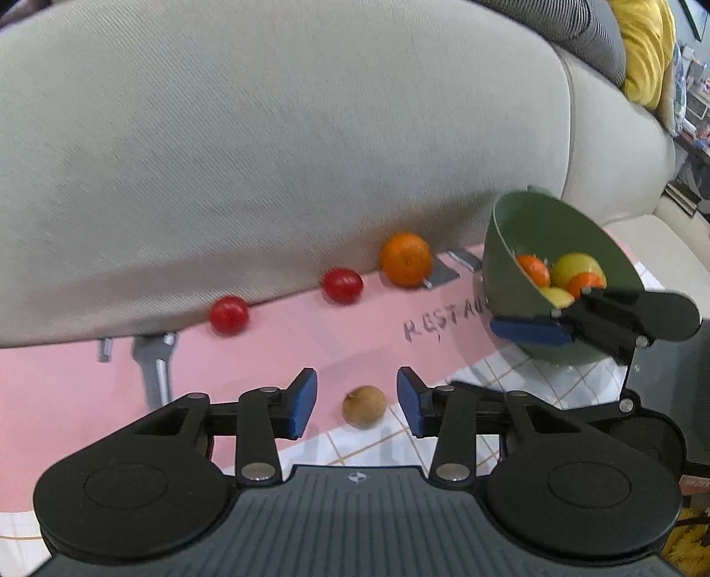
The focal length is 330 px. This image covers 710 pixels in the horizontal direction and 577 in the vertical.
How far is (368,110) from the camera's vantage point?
228 millimetres

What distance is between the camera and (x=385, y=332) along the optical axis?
0.849 feet

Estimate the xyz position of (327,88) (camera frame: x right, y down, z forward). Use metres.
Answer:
(-0.022, -0.151, 0.207)

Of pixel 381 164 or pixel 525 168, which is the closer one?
pixel 381 164

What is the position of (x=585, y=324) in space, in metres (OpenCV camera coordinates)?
(0.124, 0.014, 0.153)

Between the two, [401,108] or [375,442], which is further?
[401,108]

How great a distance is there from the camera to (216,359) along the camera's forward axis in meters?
0.221

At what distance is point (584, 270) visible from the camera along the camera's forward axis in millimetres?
270

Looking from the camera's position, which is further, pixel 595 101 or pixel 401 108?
pixel 595 101

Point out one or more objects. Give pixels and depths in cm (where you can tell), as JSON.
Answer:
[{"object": "grey sofa cushion", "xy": [266, 156], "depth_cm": 21.0}, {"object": "bowl", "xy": [524, 231], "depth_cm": 32.9}, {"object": "orange", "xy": [406, 258], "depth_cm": 28.0}, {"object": "yellow cushion", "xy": [644, 45]}, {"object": "pink cloth", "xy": [67, 400]}, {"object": "small tan round fruit", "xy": [364, 406], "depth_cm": 19.4}]

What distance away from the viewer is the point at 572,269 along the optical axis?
0.276m

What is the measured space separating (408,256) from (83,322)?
0.895ft

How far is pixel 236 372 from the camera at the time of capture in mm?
217

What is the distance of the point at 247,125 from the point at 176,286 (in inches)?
4.94

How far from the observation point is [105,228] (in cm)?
17.6

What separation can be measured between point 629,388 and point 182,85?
29.5 centimetres

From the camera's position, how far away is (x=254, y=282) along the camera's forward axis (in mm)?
254

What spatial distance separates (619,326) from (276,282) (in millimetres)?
240
